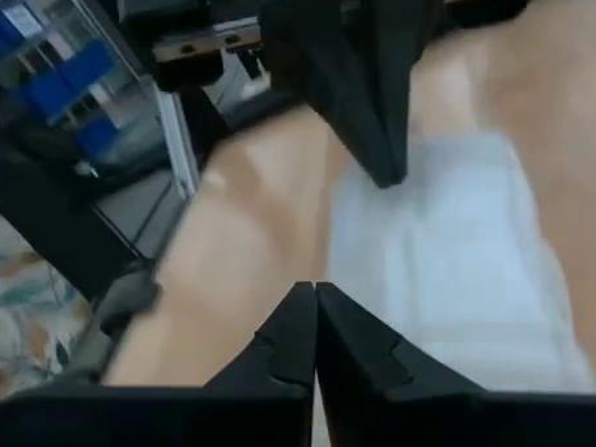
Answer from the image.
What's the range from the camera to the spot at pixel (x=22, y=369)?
Approximately 1829 millimetres.
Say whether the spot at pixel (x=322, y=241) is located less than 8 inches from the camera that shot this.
Nope.
